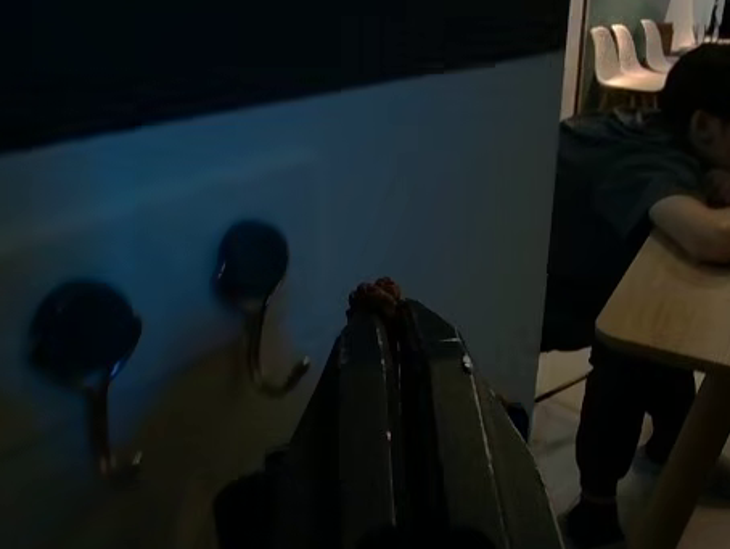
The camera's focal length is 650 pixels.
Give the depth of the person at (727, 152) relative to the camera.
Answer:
102.2cm
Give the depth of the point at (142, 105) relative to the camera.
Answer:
13.9cm
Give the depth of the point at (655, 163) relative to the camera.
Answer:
99.4cm
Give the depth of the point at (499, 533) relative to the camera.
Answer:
6.8cm
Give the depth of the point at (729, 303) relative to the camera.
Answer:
74.9cm
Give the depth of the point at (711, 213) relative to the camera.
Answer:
87.5cm
